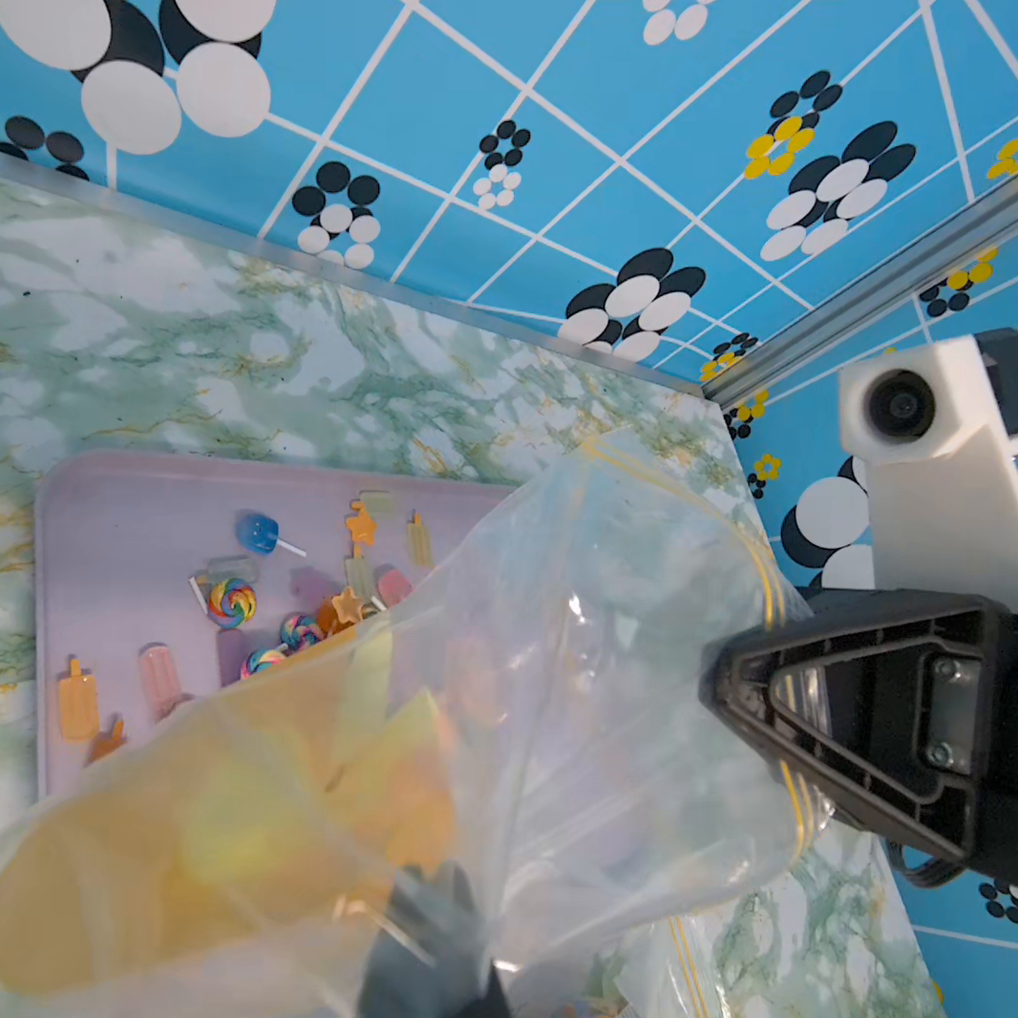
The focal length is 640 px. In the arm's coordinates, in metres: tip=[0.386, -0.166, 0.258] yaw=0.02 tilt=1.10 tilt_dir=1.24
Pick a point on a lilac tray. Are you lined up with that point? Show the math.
Lilac tray: pixel (134, 515)
Going straight down, the gripper lands at: (91, 921)
Gap right in the image ~ -0.021 m, ignoring height (the point only appears right of the landing spot because of the viewpoint)
Gap up in the image ~ 0.176 m
Image right, in the arm's axes = (cos(yaw), sin(yaw)) = (cos(0.02), sin(0.02)) = (1.000, 0.020)
Image up, in the arm's axes = (-sin(yaw), cos(yaw)) = (-0.020, 1.000)
Move = gap right * image right + gap up * image up = -0.021 * (1.000, 0.020) + 0.176 * (-0.020, 1.000) = (-0.025, 0.176) m
Goal = tip + move = (0.386, -0.166) + (-0.025, 0.176) = (0.361, 0.010) m
Distance to move = sqrt((-0.025)**2 + 0.176**2) = 0.178 m
Lined up (within 0.02 m)? 0.178 >= 0.02, so no
